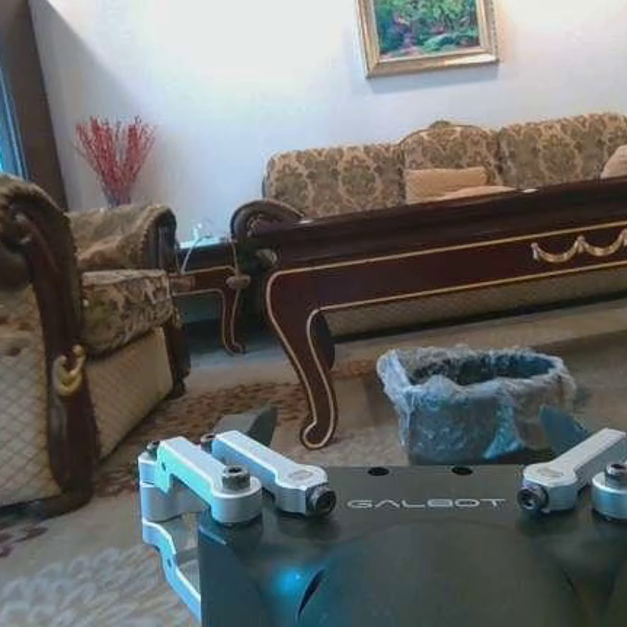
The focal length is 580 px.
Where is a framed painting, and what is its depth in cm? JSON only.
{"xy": [425, 5], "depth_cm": 334.7}
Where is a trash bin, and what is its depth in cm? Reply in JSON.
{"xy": [467, 405], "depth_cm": 66.3}
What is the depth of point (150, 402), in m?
1.663
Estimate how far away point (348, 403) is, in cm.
161.0
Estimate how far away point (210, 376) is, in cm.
223.6
